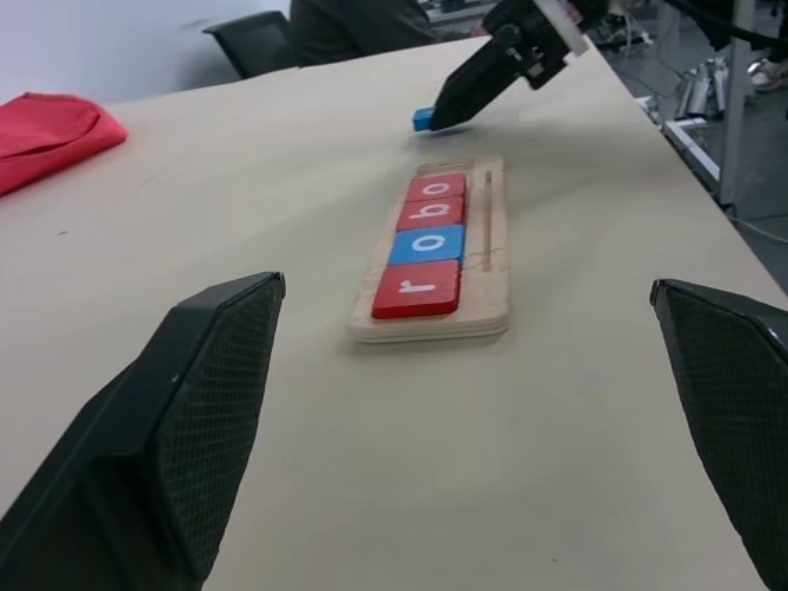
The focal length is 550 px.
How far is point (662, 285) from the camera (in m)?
0.102
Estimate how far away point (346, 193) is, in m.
0.346
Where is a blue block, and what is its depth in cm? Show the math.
Location: (427, 244)
Opposite edges: (393, 246), (464, 242)
Apparent span = sqrt((464 - 393)^2 + (246 - 242)^2) = 71 px
True span ≈ 3.3 cm
Depth = focal length * true span / apparent span = 550 * 3.3 / 71 = 25.6 cm
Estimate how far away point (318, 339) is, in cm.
21.9
